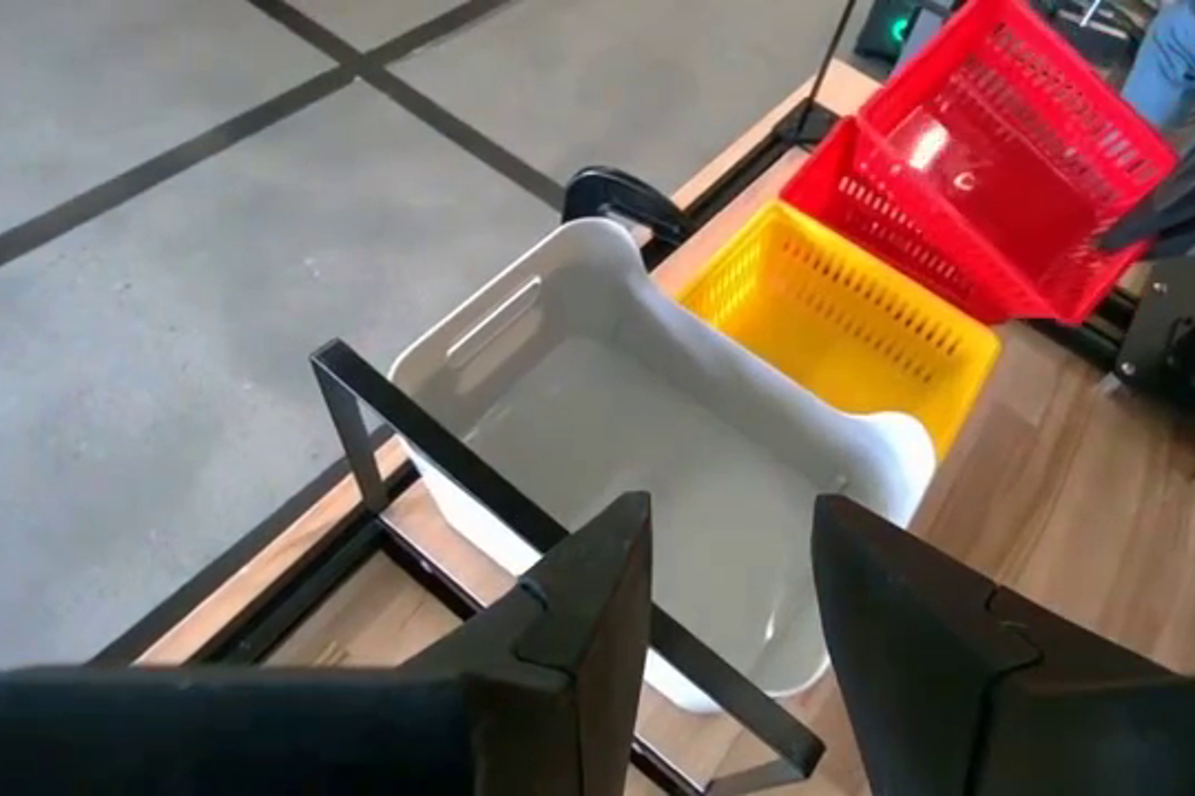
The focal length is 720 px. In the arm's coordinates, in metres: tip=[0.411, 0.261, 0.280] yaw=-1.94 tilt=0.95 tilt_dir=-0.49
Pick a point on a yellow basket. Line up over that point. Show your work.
Yellow basket: at (815, 306)
Spot straight below the gripper: (608, 775)
Offset right in the picture ≈ 0.116 m
Offset up in the picture ≈ 0.267 m
Picture right, in the arm's axes = (cos(yaw), sin(yaw)) = (cos(-1.94), sin(-1.94)) = (-0.361, -0.933)
Picture up, in the arm's axes = (-sin(yaw), cos(yaw)) = (0.933, -0.361)
Move = offset right * picture right + offset up * picture up = 0.116 * (-0.361, -0.933) + 0.267 * (0.933, -0.361) = (0.207, -0.205) m
Target = tip + move = (0.411, 0.261) + (0.207, -0.205) = (0.618, 0.056) m
Distance to move = sqrt(0.207^2 + (-0.205)^2) = 0.291 m
Lined up before moving (within 0.02 m)? 0.291 >= 0.02, so no
